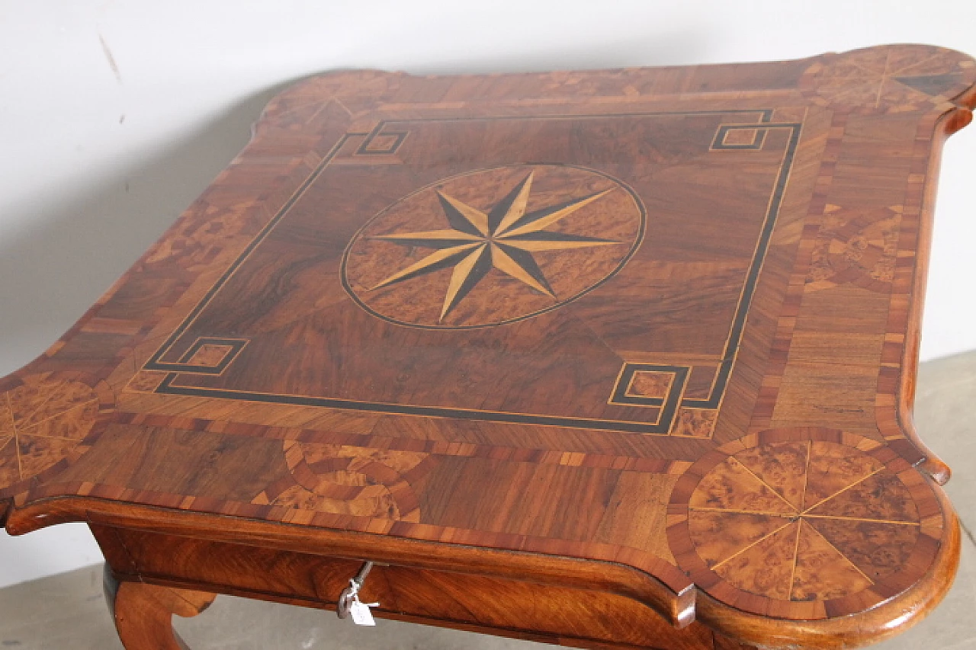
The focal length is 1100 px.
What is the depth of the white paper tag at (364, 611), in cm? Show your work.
Edges: (349, 613), (374, 618)
Actual span ≈ 2.7 cm
Apparent span = √((374 - 349)² + (618 - 613)²) = 25 px
Depth = focal length · actual span / apparent span = 1100 · 2.7 / 25 = 118.8 cm
